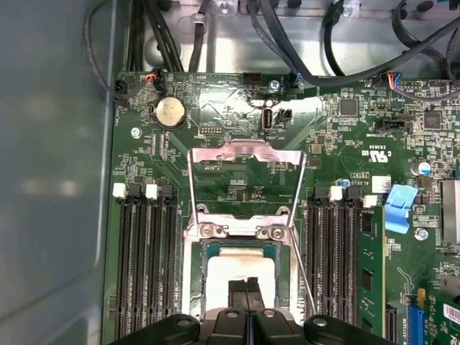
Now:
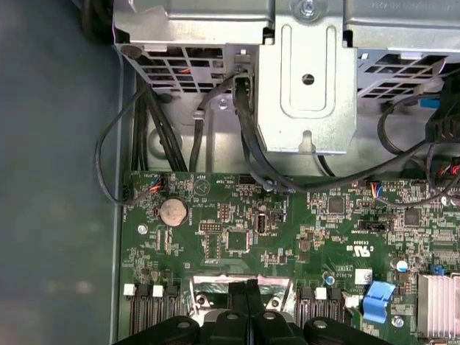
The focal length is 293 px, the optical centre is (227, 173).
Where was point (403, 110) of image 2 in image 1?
[417, 17]
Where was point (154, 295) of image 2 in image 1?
[148, 196]
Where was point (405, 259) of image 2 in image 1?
[428, 163]
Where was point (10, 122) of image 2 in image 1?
out of view
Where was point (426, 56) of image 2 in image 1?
out of view
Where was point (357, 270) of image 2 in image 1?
[374, 178]
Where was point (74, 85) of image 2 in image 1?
out of view
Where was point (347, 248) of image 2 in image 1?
[362, 152]
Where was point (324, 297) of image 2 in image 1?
[339, 197]
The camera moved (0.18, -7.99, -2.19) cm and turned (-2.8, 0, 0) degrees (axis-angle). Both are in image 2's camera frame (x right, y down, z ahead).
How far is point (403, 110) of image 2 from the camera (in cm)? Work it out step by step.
Same point in image 1: (417, 17)
Lens distortion: small
Corrected for the turn = (417, 17) rotated by (2.8, 0, 0) degrees = (422, -2)
Disparity in y = -2 - 110 = -112 px
Pixels from centre = -2 - 173 = -175 px
Depth = (focal length * move down - pixels from centre * move ahead) / disparity = (293 * (-7.99) - (-175) * (-2.19)) / (-112) = (-2341.07 - 383.25) / (-112) = -2724.32 / (-112) = 24.3 cm
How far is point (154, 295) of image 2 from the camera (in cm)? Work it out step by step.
Same point in image 1: (148, 196)
Lens distortion: small
Corrected for the turn = (148, 196) rotated by (2.8, 0, 0) degrees = (148, 182)
Disparity in y = 182 - 295 = -113 px
Pixels from centre = 182 - 173 = 9 px
Depth = (focal length * move down - pixels from centre * move ahead) / disparity = (293 * (-7.99) - 9 * (-2.19)) / (-113) = (-2341.07 - (-19.71)) / (-113) = -2321.36 / (-113) = 20.5 cm
